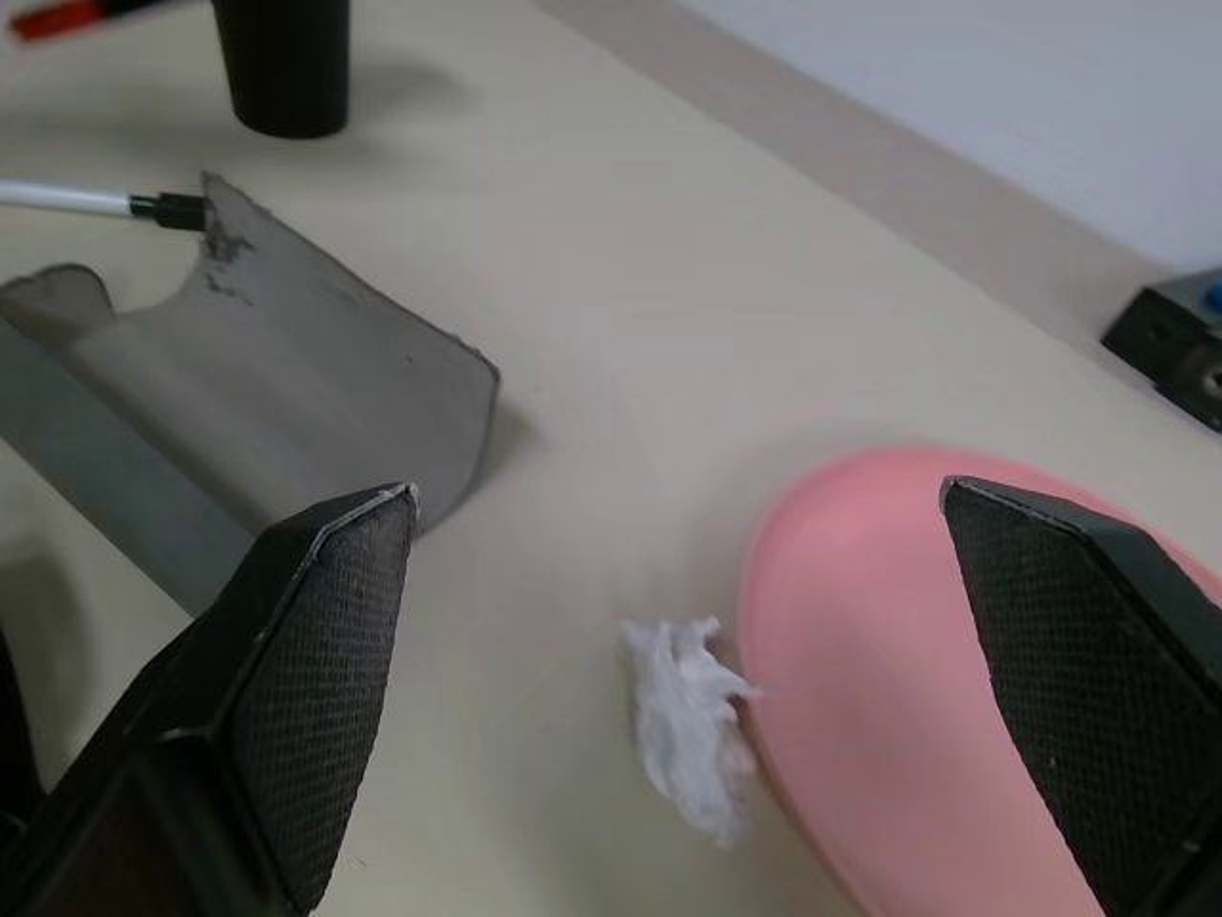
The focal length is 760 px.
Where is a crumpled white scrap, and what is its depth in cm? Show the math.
Position in the image: (692, 723)
Endpoints: (685, 623), (713, 841)
Size in the image = √((713 − 685)² + (841 − 623)²) = 220 px
Real size ≈ 5.9 cm
Distance = focal length × real size / size in the image = 760 × 5.9 / 220 = 20.4 cm
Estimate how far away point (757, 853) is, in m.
0.194
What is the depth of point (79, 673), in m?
0.189
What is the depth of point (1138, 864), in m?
0.064
